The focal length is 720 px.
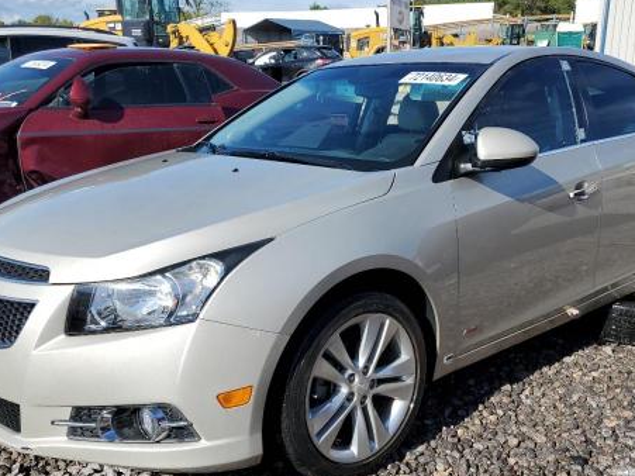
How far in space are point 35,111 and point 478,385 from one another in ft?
13.2

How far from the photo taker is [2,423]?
2609mm

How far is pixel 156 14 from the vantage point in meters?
27.8

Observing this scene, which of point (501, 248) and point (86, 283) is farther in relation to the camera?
point (501, 248)

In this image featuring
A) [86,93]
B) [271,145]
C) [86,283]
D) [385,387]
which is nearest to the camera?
[86,283]

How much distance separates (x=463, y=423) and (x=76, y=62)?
14.8 feet

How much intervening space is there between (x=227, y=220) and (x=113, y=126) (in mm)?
3805

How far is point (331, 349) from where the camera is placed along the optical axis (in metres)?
2.60

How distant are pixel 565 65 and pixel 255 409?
255 cm

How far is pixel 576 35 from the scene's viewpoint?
1657 inches

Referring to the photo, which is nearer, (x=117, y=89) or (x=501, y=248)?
(x=501, y=248)

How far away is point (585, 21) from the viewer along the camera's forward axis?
5071cm

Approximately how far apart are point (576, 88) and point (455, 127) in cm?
107

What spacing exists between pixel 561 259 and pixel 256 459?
1.82 metres

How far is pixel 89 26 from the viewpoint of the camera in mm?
26449

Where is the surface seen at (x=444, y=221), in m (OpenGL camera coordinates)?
(0.51, 0.07, -2.88)

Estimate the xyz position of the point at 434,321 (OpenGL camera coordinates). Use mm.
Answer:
(486, -348, -2946)

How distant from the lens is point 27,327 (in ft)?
7.88

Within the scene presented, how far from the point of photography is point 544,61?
3.68 metres

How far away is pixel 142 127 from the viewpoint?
6.07 m

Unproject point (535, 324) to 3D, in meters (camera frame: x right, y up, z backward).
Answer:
(1.07, -0.42, -3.45)

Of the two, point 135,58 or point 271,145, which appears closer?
point 271,145

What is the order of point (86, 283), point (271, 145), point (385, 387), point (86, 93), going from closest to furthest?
point (86, 283)
point (385, 387)
point (271, 145)
point (86, 93)
